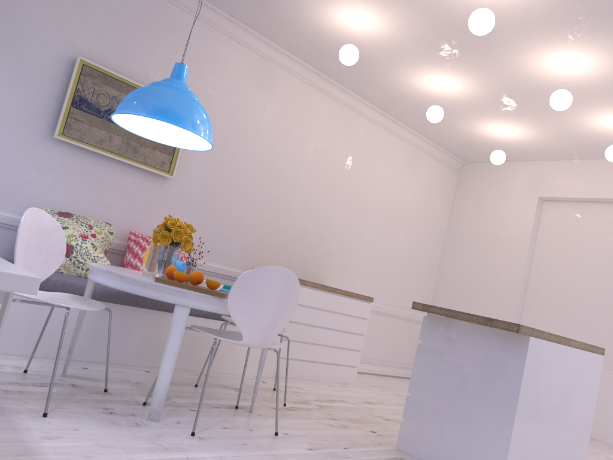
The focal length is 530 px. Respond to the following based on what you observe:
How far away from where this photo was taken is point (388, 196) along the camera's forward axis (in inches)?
248

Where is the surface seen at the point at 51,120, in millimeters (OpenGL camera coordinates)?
(-1842, 793, -3831)

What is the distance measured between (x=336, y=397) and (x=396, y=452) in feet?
4.08

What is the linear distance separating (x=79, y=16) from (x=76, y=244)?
5.60ft

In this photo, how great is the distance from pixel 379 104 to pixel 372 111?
0.14 m

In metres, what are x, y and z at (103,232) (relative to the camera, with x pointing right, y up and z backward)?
(-1.47, -0.02, -3.84)

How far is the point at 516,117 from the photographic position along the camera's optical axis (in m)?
5.35

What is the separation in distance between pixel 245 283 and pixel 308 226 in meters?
2.99

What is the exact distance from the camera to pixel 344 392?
4.51 meters

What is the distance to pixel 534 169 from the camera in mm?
6435

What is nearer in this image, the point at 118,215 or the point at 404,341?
the point at 118,215

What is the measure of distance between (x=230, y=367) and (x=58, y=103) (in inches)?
92.1

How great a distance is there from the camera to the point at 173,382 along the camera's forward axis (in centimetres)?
337

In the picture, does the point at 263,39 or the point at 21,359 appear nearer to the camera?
the point at 21,359

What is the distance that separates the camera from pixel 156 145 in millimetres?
4300

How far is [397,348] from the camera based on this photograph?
662 cm

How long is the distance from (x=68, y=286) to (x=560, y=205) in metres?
5.39

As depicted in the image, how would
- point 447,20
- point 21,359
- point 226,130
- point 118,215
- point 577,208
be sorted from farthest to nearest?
point 577,208, point 226,130, point 118,215, point 447,20, point 21,359

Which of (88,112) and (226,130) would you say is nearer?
(88,112)

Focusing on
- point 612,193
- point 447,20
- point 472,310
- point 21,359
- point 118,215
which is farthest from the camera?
point 472,310

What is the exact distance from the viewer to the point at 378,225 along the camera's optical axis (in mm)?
6224

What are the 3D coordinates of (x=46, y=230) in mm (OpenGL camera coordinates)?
(-1322, -2, -2704)

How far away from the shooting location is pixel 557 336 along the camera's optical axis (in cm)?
289
